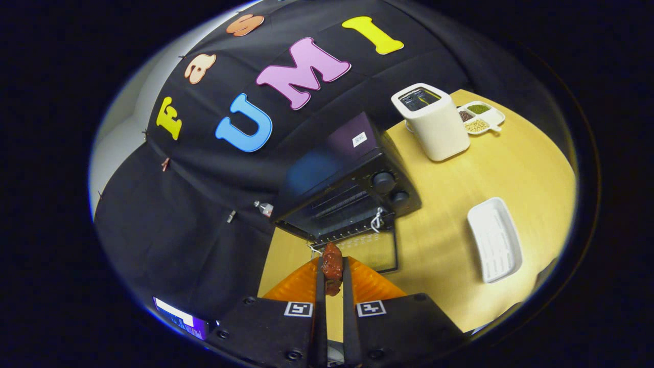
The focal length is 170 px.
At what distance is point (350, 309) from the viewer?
0.065 metres

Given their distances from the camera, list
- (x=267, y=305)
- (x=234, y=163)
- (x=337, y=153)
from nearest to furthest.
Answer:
(x=267, y=305) → (x=337, y=153) → (x=234, y=163)

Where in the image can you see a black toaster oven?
(352,189)

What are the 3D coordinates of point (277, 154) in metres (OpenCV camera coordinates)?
(-0.309, -0.235, 0.882)

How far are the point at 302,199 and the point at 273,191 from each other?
0.789 metres

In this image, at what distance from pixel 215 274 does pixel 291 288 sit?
115.5 centimetres

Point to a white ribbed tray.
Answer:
(494, 248)

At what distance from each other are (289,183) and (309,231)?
0.164 meters

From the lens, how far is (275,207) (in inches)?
16.78

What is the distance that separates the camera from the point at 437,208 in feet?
0.995

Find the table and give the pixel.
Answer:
(511,174)

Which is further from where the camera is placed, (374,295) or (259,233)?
(259,233)

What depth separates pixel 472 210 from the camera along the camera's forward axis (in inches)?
8.07

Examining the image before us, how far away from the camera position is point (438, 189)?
32.1cm

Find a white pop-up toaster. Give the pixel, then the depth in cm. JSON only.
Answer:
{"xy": [431, 122], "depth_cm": 27.4}

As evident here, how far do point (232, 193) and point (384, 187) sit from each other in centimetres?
107.6

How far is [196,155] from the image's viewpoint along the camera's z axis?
2.719 feet

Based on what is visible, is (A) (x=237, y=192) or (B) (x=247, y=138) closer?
(B) (x=247, y=138)

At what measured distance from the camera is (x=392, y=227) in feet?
1.132

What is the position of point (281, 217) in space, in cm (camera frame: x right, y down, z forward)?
(-11.8, 7.1, 37.4)

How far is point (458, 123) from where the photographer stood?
0.256 meters
